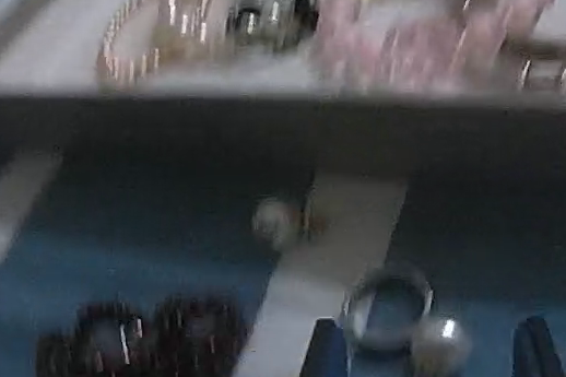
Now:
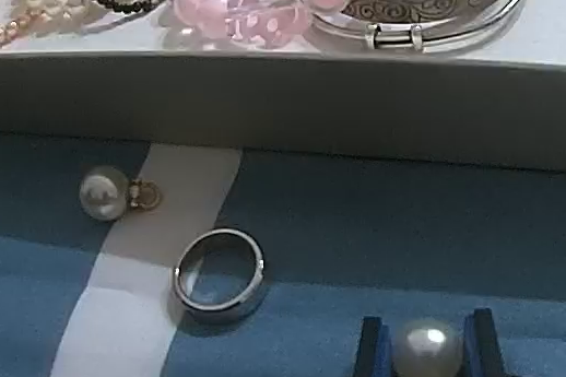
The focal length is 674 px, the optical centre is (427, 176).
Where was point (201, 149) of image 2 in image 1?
[363, 181]
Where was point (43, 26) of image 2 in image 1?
[187, 62]
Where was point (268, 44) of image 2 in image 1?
[424, 84]
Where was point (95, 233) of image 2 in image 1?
[265, 262]
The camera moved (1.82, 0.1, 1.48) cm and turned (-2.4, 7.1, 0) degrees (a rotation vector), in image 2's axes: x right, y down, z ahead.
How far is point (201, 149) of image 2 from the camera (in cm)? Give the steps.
Match in image 1: (363, 181)
Lens distortion: too large to triangulate
Estimated depth: about 16.5 cm
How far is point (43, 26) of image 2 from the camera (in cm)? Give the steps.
Match in image 1: (187, 62)
Lens distortion: too large to triangulate
Estimated depth: about 20.7 cm
